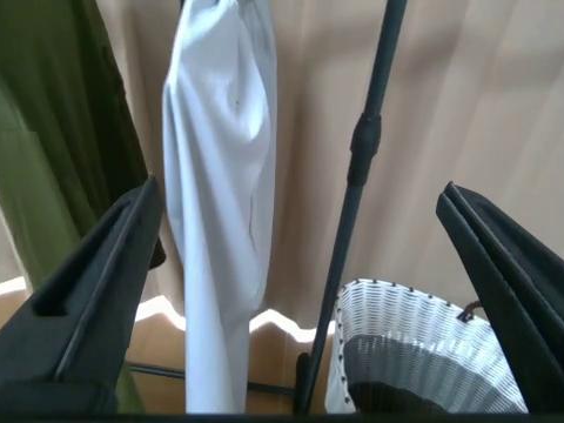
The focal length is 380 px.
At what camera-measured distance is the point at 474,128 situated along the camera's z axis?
0.77 meters

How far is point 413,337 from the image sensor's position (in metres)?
0.78

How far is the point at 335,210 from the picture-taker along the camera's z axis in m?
0.91

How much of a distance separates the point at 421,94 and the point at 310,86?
0.21 m

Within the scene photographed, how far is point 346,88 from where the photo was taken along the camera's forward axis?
0.70 m

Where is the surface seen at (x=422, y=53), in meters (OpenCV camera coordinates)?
(0.242, -0.274, 0.664)

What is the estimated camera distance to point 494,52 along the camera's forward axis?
666mm

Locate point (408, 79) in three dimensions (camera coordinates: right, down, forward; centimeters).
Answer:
(22.8, -24.0, 69.5)

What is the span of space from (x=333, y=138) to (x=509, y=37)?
0.34m

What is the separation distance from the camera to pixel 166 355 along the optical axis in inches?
38.93

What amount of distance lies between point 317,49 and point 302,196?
1.079 feet

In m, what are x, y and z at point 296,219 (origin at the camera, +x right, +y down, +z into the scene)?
(0.033, 0.018, 0.921)

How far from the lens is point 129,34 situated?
631 millimetres

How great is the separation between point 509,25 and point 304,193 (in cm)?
48.4

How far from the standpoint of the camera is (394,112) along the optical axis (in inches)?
29.05

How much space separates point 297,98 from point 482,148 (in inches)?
15.94

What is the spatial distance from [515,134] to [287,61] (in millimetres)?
489

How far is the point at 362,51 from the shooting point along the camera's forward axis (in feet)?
2.17
